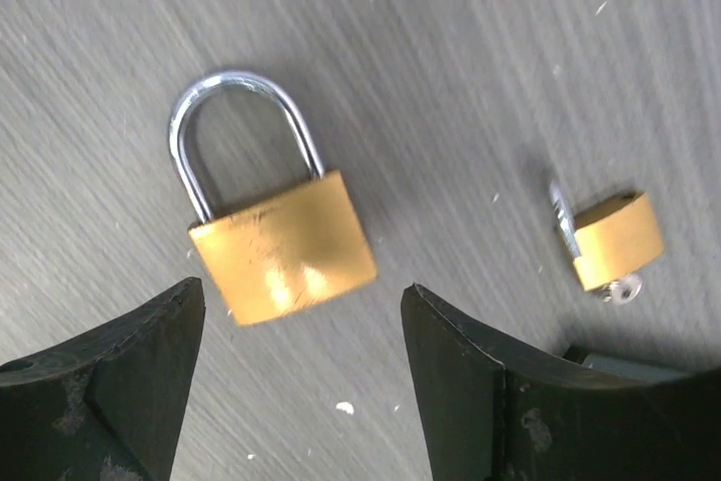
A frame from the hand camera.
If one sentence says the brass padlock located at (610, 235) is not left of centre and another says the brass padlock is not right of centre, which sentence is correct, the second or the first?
the first
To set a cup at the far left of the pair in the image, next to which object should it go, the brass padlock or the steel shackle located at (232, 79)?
the steel shackle
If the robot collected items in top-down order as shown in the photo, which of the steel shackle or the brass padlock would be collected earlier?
the steel shackle
